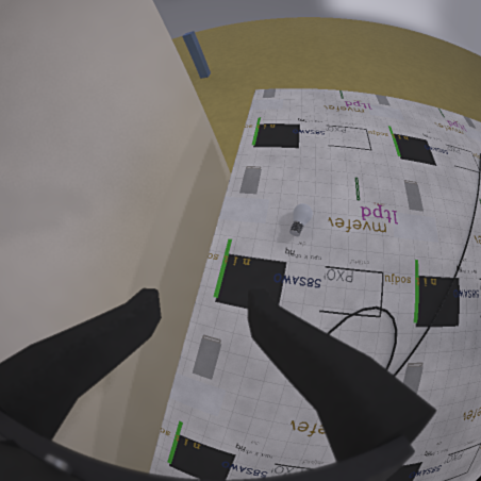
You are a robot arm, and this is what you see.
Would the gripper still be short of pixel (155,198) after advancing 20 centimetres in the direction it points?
Yes.
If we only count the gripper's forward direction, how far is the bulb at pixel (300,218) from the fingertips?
15.2 centimetres from the fingertips.
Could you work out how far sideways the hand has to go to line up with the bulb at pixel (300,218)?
That's 10.3 centimetres to the right.
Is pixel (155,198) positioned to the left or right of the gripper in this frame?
Left, judging by the image.
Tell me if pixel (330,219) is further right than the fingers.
Yes.
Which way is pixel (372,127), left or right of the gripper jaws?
Confirmed: right.
